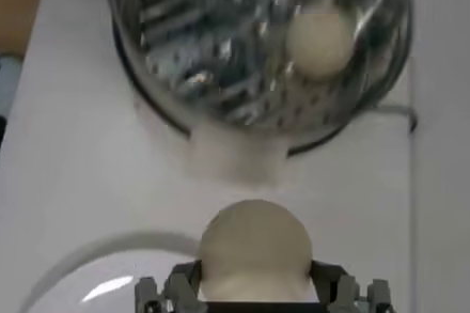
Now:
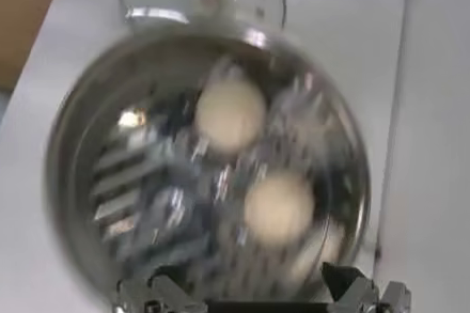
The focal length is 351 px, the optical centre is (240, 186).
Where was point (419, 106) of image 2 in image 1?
[430, 15]
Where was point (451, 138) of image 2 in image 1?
[468, 31]
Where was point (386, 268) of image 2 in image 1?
[416, 175]
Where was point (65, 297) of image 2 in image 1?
[106, 219]
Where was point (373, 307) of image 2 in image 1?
on the gripper
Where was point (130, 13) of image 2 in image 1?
out of view
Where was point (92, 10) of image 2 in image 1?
out of view
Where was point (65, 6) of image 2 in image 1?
out of view
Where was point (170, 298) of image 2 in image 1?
on the gripper
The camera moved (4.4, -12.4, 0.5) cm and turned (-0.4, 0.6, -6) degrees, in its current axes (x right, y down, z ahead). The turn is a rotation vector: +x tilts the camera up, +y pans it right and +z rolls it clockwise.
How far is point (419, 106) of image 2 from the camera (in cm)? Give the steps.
In image 1: (430, 15)
Lens distortion: small
Without the rotation = (430, 15) rotated by (0.4, -0.6, 6) degrees = (443, 34)
Shift in y = 34 − 106 = -72 px
Pixels from centre = 34 − 186 = -152 px
Depth = (focal length × move down − pixels from centre × move ahead) / shift = (351 × (-12.4) − (-152) × 0.5) / (-72) = (-4352.4 − (-76)) / (-72) = -4276.4 / (-72) = 59.4 cm
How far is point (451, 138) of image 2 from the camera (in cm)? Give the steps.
In image 1: (468, 31)
Lens distortion: small
Without the rotation = (468, 31) rotated by (0.4, -0.6, 6) degrees = (478, 54)
Shift in y = 54 − 138 = -84 px
Pixels from centre = 54 − 186 = -132 px
Depth = (focal length × move down − pixels from centre × move ahead) / shift = (351 × (-12.4) − (-132) × 0.5) / (-84) = (-4352.4 − (-66)) / (-84) = -4286.4 / (-84) = 51.0 cm
